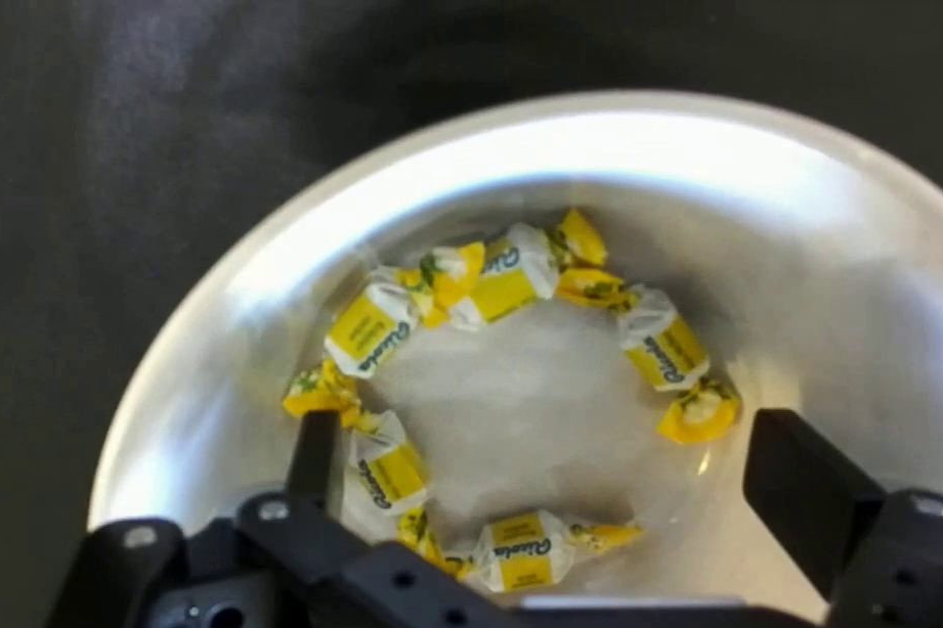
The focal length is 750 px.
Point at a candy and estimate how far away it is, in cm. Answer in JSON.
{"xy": [530, 548], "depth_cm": 19.2}
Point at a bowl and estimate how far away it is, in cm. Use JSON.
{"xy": [762, 223], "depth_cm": 14.2}
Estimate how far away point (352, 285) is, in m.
0.17
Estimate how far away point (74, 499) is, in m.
0.21
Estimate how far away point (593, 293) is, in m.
0.17
